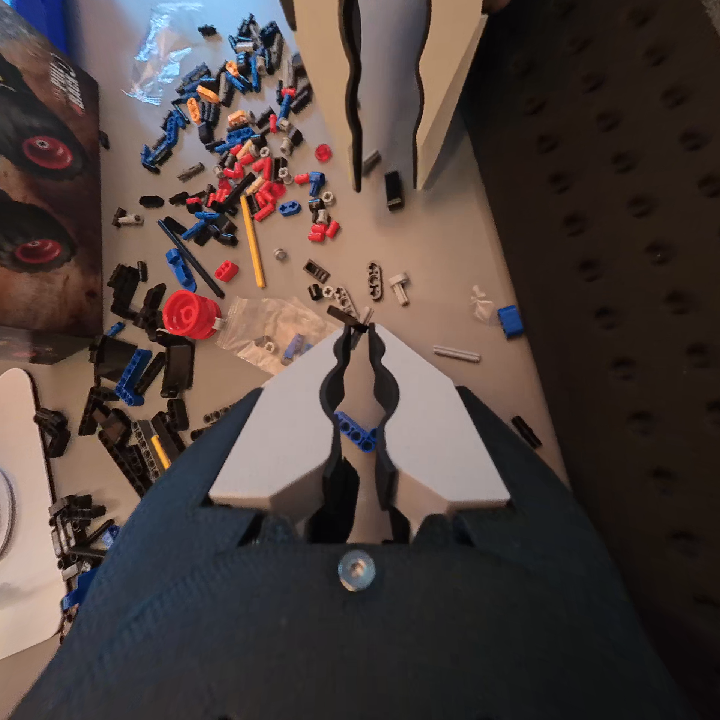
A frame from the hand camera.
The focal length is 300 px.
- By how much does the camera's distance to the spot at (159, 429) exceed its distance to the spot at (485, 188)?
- roughly 4.8 cm
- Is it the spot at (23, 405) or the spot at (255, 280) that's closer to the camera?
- the spot at (255, 280)
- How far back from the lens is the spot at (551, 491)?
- roughly 6.5 cm
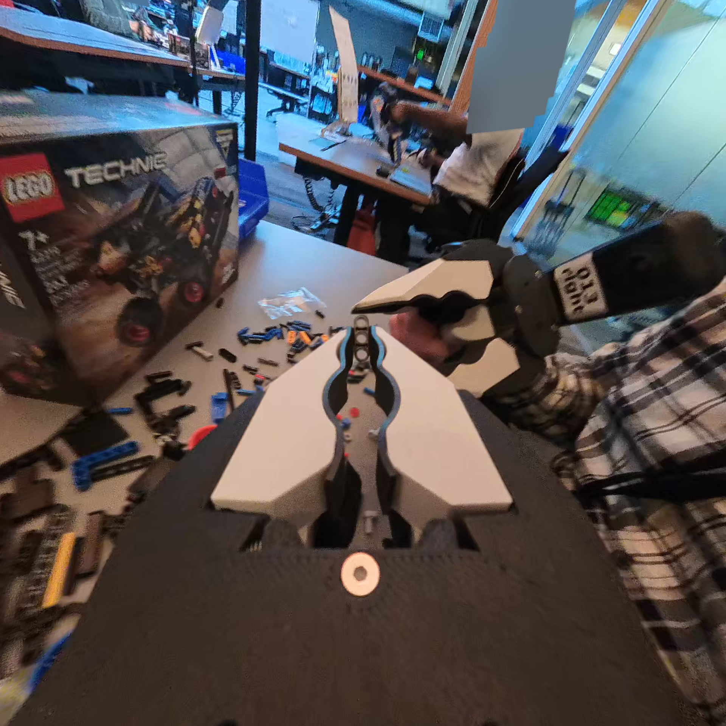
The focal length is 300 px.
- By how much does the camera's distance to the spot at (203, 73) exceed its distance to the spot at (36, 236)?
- roughly 217.4 cm
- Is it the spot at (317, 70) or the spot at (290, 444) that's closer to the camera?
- the spot at (290, 444)
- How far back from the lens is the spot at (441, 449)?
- roughly 7.5 cm
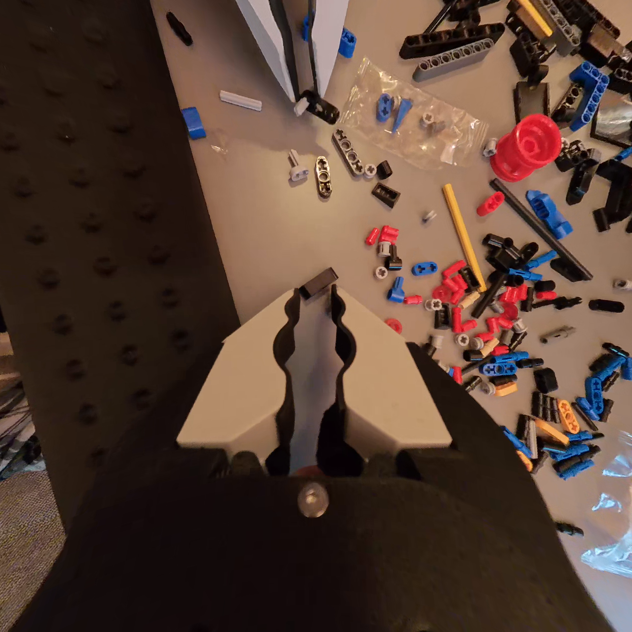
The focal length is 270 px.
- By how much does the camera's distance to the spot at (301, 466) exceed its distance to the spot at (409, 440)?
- roughly 8.9 cm
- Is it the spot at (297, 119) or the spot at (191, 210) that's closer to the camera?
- the spot at (191, 210)
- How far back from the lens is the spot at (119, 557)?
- roughly 4.2 cm
